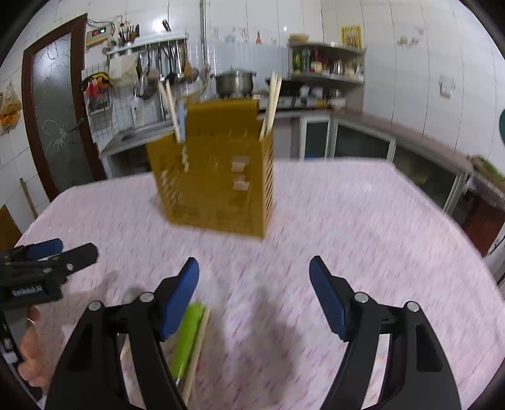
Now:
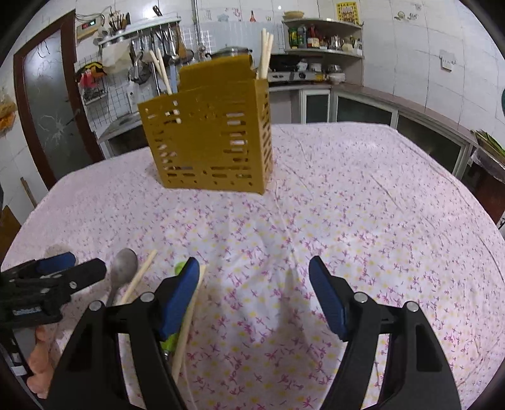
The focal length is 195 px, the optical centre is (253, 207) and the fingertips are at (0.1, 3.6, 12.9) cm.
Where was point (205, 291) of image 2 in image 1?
[211, 330]
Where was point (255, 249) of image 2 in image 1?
[254, 295]
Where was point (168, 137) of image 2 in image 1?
[175, 179]
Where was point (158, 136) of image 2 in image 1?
[165, 177]
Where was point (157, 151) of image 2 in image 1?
[163, 190]
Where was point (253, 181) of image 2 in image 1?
[254, 226]
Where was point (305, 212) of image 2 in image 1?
[300, 262]
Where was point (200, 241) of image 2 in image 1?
[205, 284]
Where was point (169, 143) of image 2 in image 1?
[177, 184]
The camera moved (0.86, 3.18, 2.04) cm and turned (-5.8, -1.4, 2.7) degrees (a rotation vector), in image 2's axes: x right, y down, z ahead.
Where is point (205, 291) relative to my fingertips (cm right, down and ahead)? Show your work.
In image 1: (211, 330)
Lens distortion: too large to triangulate
Depth ~ 14.3 cm
Right of the camera ~ -3.8 cm
Down from the camera ~ 6.8 cm
Offset = (right, down, depth) - fingertips = (-3.8, 6.8, 14.3) - (0.1, 3.6, 12.9) = (-3.9, 3.2, 1.4) cm
Would closing now pinch that exact spot? no
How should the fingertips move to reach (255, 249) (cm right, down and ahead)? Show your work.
In image 1: (254, 295)
Lens distortion: too large to triangulate
Depth ~ 17.0 cm
Right of the camera = (x - centre x) * depth / focal length = (255 - 253) * 17.0 / 195 = 0.2 cm
Down from the camera = (y - centre y) * depth / focal length = (249 - 207) * 17.0 / 195 = 3.7 cm
Offset = (right, down, depth) - fingertips = (0.2, 3.7, 17.0) - (0.1, 3.6, 12.9) = (0.1, 0.1, 4.1) cm
Would closing now pinch that exact spot? no
